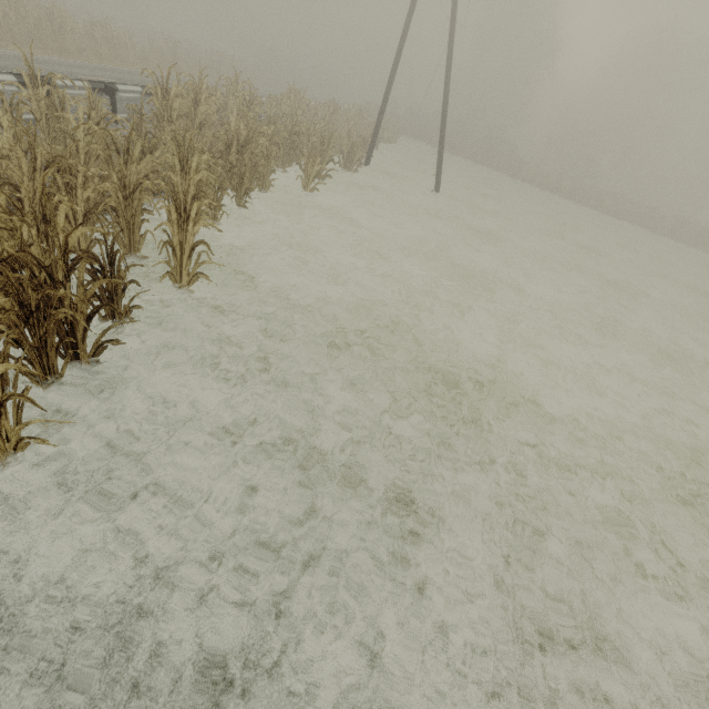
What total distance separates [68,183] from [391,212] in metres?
10.7

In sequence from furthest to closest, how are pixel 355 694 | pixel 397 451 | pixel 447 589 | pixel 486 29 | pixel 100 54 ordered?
pixel 486 29, pixel 100 54, pixel 397 451, pixel 447 589, pixel 355 694

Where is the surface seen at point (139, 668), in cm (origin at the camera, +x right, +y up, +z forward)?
(-142, -206, 233)

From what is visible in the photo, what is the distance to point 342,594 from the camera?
3020 mm

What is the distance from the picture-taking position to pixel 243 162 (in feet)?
27.6

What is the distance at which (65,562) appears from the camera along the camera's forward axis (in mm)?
2643

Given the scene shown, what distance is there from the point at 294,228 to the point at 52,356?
22.5 feet

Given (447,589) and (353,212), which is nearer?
(447,589)

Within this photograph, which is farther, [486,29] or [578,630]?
[486,29]

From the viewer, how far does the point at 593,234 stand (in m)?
23.3

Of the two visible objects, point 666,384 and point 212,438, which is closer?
point 212,438

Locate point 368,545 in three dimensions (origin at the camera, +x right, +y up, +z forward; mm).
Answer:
(133, -1835, 3404)

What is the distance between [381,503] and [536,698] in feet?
6.26

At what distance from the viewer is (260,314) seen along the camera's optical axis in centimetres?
584

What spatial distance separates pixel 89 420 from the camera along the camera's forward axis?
3551mm

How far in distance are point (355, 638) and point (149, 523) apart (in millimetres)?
1935

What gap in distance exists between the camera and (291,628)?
108 inches

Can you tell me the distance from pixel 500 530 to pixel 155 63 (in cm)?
3289

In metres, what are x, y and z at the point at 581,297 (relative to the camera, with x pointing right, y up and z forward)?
(7.60, 1.91, 11.90)

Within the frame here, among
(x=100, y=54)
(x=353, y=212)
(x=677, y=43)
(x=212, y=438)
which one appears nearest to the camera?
(x=212, y=438)

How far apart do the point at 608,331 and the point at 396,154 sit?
2530 cm
